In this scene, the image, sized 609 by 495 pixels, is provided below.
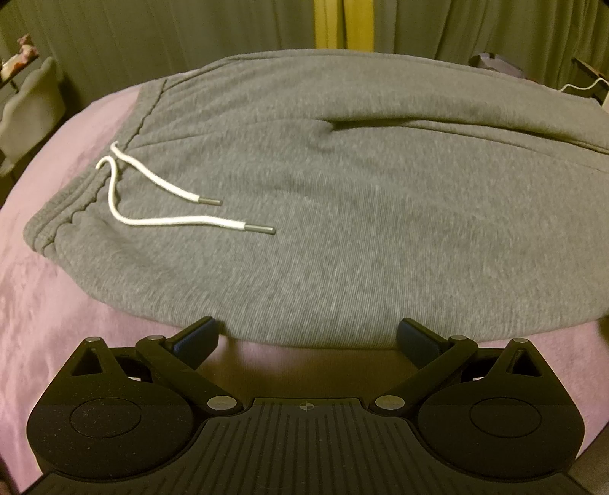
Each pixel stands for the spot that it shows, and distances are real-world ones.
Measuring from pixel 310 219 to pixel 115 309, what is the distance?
0.165 metres

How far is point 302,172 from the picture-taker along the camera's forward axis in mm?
220

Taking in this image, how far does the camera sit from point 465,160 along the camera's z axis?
0.704ft

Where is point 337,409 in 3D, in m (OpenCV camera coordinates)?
(0.007, 0.036, 0.061)

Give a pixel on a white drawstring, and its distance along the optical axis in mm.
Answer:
[160, 221], 211 mm

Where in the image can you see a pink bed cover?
(57, 304)

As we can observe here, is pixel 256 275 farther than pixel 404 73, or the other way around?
pixel 404 73

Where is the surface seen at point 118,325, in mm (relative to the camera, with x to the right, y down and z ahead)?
(-142, 52, 177)

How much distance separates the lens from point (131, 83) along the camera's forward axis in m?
1.043

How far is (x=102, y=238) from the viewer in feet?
0.606

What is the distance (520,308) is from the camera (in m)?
0.148

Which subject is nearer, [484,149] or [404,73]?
[484,149]

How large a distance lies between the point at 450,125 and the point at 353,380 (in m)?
0.242

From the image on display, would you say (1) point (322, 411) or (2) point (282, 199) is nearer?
(1) point (322, 411)

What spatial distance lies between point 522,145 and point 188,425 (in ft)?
1.101

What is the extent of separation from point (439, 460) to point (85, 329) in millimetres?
250

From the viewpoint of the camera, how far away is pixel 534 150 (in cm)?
21.8

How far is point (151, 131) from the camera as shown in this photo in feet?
0.954

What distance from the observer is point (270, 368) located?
156mm
